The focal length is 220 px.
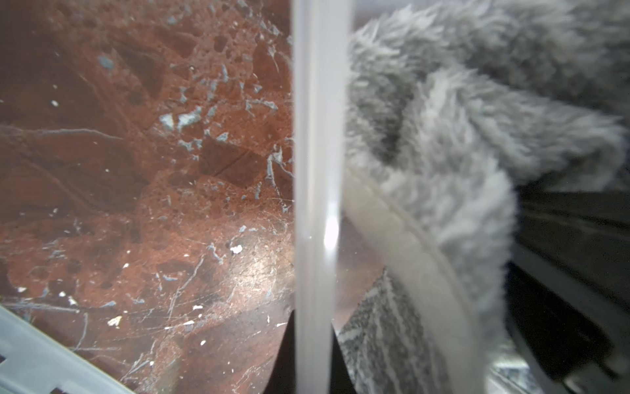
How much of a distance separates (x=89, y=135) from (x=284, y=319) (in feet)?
0.48

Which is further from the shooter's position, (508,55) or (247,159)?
(247,159)

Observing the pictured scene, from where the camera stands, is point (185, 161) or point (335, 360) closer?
point (335, 360)

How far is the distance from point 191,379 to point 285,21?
0.21 metres

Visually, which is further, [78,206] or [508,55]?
[78,206]

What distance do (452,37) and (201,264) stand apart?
149mm

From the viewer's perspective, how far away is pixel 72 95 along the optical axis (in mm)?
96

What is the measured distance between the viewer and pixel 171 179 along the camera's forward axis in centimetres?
11.5

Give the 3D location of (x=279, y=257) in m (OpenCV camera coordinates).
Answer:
(-0.022, 0.037, 0.142)

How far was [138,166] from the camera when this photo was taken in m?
0.11

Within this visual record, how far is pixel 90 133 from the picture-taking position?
0.10 meters

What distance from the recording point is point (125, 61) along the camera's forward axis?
9.8 centimetres

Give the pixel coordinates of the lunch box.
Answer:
[317, 204]

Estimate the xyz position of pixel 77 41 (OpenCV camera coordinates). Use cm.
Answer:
(-9.9, -6.1, 9.3)

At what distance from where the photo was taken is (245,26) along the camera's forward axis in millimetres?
107

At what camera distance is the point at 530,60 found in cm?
6.3

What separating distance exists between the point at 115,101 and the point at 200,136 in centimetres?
3.7

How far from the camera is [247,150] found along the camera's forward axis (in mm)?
121
